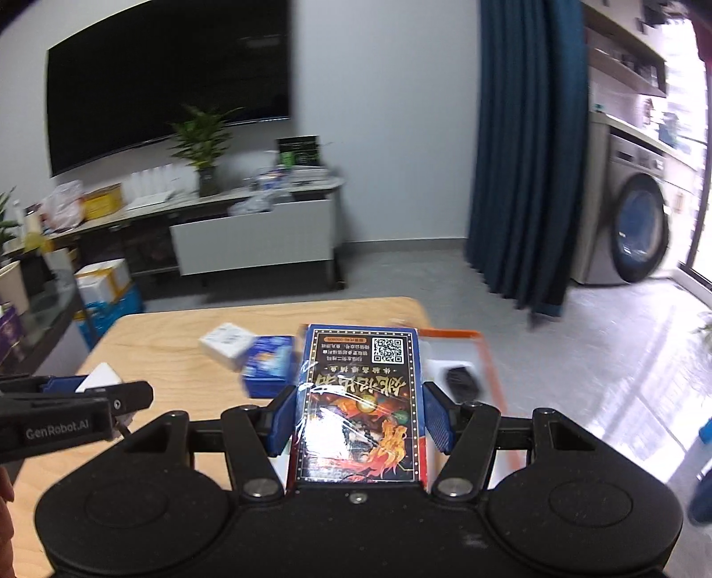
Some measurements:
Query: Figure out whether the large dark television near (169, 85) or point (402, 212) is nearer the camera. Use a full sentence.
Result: Of the two, point (402, 212) and the large dark television near (169, 85), the one nearest the camera is the large dark television near (169, 85).
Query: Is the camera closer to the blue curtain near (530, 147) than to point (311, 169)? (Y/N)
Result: Y
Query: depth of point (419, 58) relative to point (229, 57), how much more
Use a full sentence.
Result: The extra depth of point (419, 58) over point (229, 57) is 17.0 centimetres.
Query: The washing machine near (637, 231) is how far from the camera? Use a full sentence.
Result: As far as I can tell, the washing machine near (637, 231) is 114.3 centimetres from the camera.
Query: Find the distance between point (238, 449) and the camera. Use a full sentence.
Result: The estimated depth of point (238, 449) from the camera is 7.1 centimetres.
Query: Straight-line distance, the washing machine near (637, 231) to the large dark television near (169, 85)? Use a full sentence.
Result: Measured point to point, the washing machine near (637, 231) and the large dark television near (169, 85) are 230.0 centimetres apart.
